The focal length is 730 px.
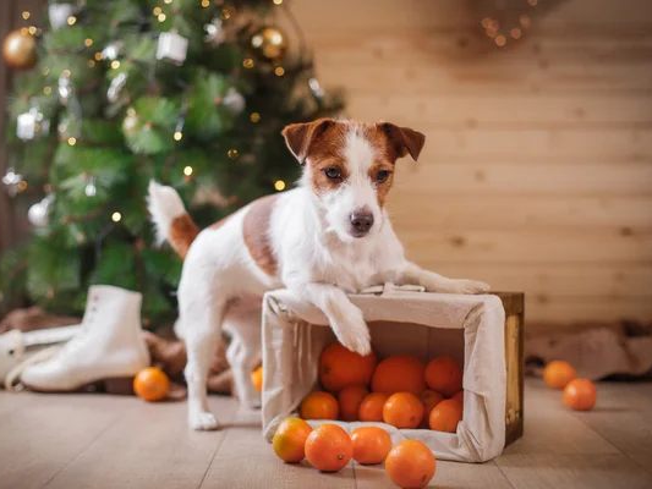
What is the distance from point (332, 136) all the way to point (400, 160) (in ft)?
6.58

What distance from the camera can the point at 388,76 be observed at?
4.11 m

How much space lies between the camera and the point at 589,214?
4128 mm

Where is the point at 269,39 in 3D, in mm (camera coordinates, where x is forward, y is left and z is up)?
(3407, 263, 959)

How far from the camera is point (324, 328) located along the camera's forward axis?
96.4 inches

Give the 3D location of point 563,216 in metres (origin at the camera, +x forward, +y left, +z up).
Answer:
(4.14, -1.34, 0.16)

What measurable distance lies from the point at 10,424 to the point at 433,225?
8.29 ft

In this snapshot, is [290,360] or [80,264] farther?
[80,264]

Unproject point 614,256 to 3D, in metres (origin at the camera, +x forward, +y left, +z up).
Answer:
(4.14, -1.63, -0.07)

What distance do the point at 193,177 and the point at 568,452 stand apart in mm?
1839

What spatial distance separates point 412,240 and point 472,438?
2.23 metres

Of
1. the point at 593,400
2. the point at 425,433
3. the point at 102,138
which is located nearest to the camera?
the point at 425,433

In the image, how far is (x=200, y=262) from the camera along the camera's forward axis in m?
2.42

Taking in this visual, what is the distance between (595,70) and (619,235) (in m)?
0.93

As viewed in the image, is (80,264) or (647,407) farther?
(80,264)

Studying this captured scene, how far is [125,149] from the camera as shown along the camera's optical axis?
3.28 metres

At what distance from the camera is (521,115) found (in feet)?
13.5

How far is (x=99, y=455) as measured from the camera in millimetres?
2035

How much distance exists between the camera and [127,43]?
3.17 metres

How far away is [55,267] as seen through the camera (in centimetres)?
331

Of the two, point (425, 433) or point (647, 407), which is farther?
point (647, 407)

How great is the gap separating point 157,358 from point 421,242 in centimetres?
175

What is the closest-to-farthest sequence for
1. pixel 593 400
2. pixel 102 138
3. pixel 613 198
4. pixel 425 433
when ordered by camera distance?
pixel 425 433 < pixel 593 400 < pixel 102 138 < pixel 613 198
